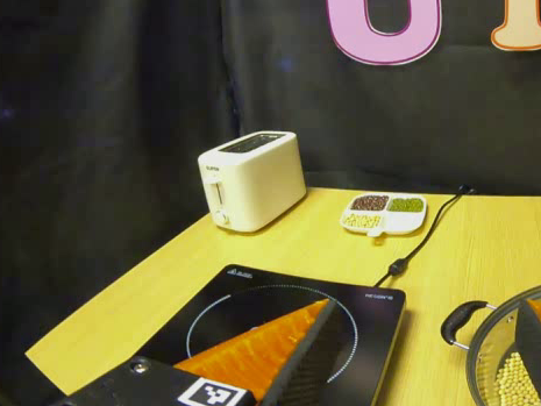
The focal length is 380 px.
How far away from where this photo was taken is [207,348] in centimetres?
38.7

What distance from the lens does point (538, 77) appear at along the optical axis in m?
0.515

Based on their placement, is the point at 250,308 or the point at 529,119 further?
the point at 529,119

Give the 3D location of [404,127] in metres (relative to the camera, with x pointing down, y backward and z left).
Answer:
(-0.185, -0.745, -0.284)

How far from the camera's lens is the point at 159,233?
0.854 m

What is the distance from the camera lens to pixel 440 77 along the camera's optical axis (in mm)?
641

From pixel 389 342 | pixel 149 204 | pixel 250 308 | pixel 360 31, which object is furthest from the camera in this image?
pixel 149 204

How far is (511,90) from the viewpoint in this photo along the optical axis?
0.562 meters

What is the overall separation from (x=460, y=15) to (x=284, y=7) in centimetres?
42.7

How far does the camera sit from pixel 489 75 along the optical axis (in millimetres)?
575

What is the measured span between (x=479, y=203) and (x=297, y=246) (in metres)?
0.379

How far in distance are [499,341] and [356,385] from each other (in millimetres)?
149

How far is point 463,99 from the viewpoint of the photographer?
0.633 metres

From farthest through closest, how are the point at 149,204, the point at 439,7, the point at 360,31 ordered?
the point at 149,204 > the point at 360,31 > the point at 439,7

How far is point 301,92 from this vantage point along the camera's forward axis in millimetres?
860

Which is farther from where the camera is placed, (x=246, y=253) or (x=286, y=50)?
(x=286, y=50)

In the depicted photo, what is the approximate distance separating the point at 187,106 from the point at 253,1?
331 millimetres

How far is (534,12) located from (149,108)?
823mm

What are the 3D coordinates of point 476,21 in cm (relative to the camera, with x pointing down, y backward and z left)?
(-38.5, -53.1, -35.8)

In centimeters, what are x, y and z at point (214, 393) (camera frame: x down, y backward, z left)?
(5.9, -9.1, 2.2)

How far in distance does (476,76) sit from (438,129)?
15.5 centimetres

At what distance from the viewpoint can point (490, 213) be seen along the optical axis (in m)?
0.617
